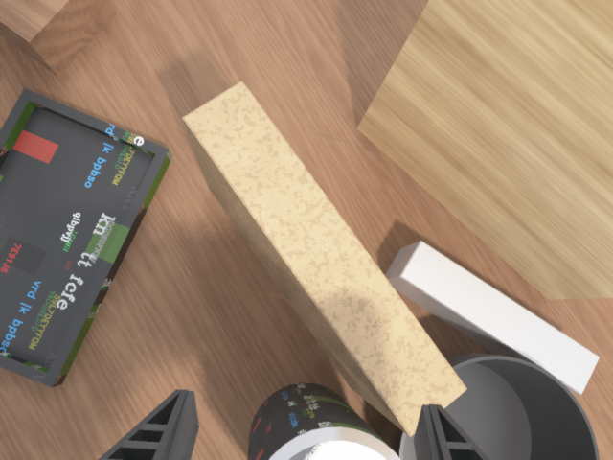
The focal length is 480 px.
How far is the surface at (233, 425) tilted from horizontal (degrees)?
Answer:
~0 degrees.
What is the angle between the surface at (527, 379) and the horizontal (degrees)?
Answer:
~83 degrees.
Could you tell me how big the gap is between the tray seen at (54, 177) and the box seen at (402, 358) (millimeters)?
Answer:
~30 millimeters.
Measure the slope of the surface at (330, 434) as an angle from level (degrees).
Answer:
~45 degrees.
